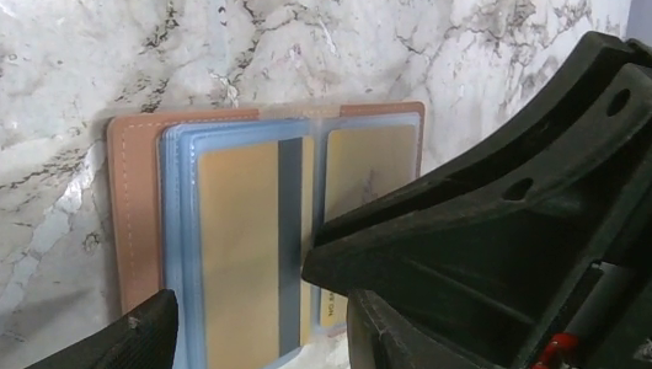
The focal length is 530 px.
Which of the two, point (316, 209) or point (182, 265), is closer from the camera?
point (182, 265)

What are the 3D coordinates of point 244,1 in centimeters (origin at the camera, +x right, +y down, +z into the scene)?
(-2.8, -6.0, 18.2)

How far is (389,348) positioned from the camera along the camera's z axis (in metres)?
0.098

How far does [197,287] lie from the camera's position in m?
0.167

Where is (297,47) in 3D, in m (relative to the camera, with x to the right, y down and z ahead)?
(-0.011, -0.051, 0.206)

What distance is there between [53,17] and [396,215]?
127 mm

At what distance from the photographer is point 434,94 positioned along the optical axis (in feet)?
0.978

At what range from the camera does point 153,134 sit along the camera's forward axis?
0.500 feet

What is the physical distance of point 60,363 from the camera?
85 mm

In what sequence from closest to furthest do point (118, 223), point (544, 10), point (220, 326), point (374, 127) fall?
point (118, 223) < point (220, 326) < point (374, 127) < point (544, 10)

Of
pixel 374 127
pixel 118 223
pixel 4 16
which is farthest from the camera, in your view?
pixel 374 127

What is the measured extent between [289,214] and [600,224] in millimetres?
99

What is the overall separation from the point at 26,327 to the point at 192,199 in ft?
0.190

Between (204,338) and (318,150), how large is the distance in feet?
0.262

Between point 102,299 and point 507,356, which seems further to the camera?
point 507,356

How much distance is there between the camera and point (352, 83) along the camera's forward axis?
0.777 feet

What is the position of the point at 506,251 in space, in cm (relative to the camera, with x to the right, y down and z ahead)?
(5.6, 2.1, 17.0)

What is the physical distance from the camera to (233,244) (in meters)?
0.176

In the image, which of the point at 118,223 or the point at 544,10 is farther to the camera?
the point at 544,10

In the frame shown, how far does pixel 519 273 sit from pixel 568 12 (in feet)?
1.155

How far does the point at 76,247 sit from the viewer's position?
145 mm

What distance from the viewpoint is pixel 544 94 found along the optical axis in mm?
188
